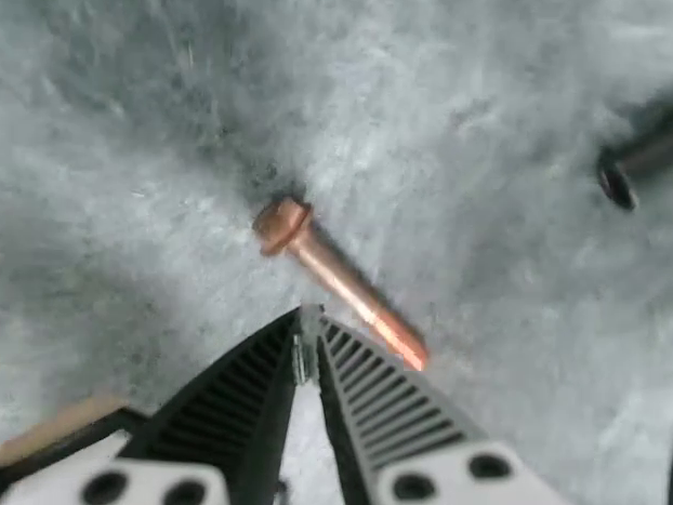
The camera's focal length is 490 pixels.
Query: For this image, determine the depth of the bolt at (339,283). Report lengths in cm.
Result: 15 centimetres
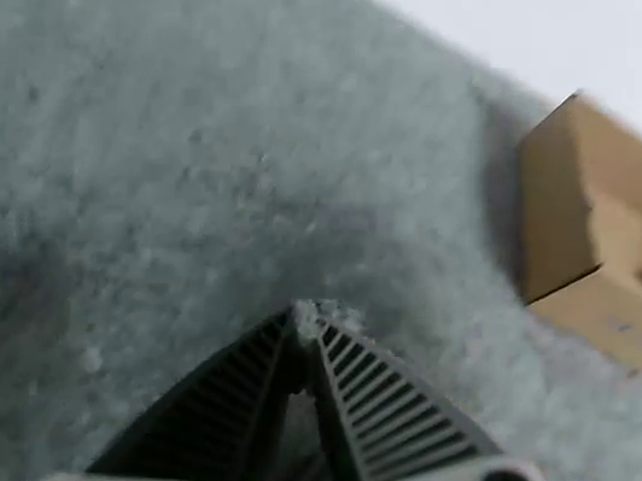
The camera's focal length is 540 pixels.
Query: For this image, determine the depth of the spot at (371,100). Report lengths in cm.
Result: 33 centimetres
